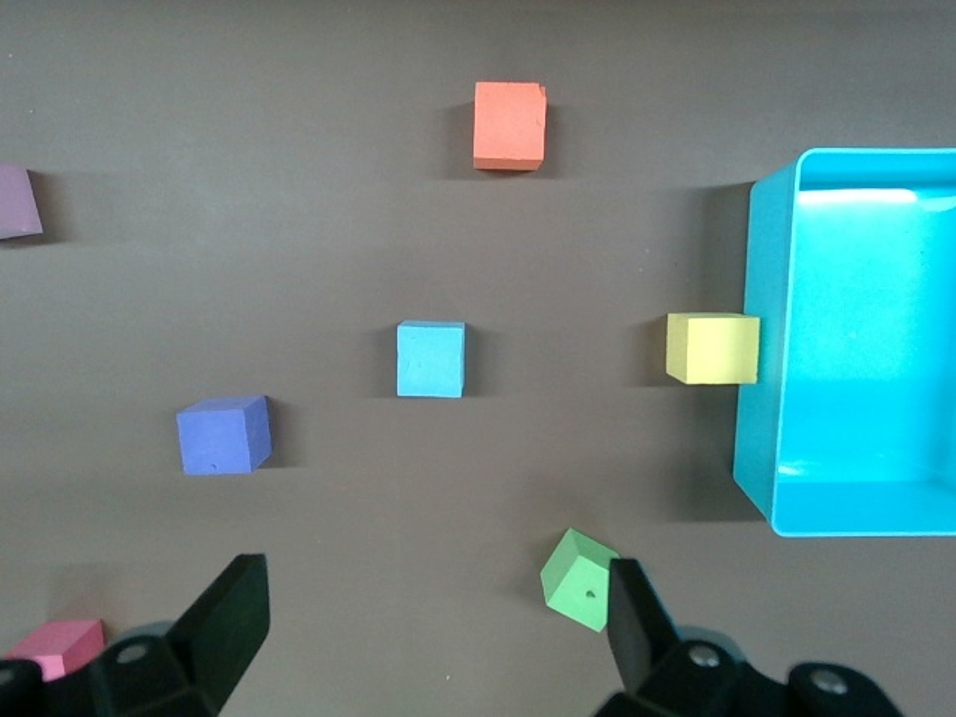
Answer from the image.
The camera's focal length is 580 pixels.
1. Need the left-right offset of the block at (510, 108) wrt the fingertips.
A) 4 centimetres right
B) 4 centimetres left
A)
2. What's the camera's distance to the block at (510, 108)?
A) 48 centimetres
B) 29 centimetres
A)
